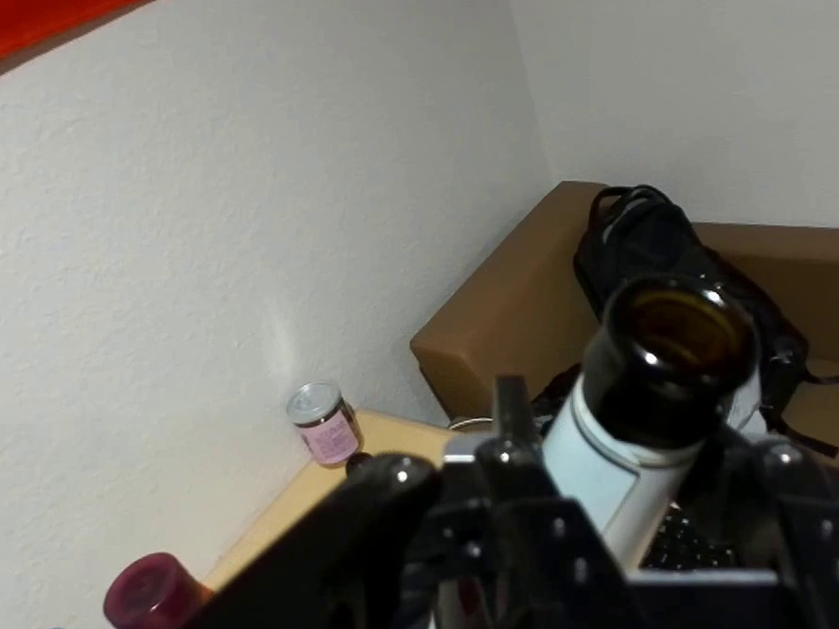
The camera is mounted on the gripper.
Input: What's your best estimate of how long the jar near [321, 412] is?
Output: 12.8 cm
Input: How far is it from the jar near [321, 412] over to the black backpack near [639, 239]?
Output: 65.2 cm
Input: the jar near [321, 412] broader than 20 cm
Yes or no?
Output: no
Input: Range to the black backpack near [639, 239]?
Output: 126.4 cm
